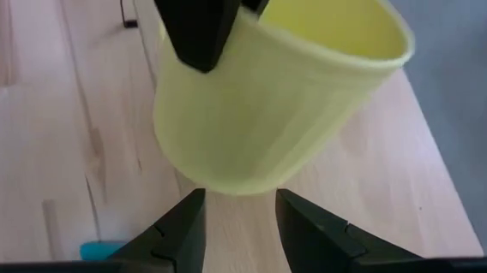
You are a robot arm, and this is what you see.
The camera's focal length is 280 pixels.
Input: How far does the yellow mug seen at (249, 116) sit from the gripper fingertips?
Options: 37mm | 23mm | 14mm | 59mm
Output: 37mm
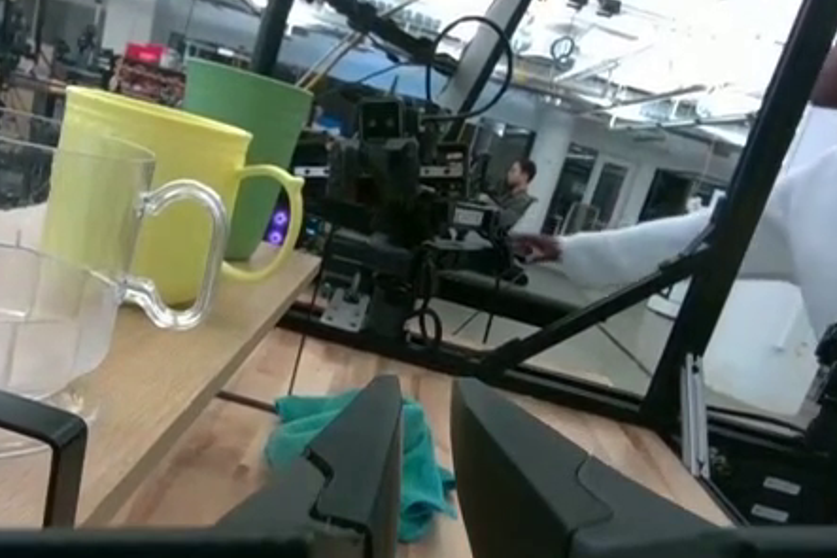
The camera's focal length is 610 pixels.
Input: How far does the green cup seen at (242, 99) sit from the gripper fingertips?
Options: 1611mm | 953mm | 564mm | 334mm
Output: 334mm
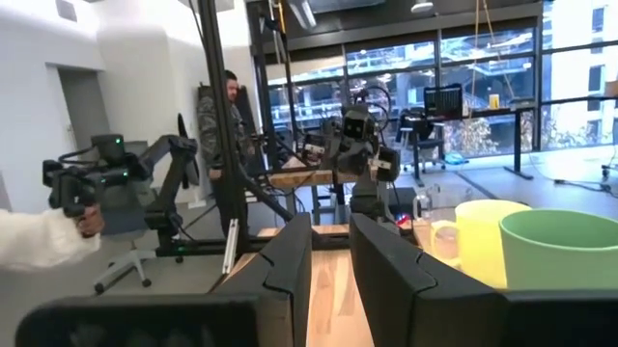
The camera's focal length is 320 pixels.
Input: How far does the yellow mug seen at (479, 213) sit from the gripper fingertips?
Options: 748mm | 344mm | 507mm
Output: 344mm
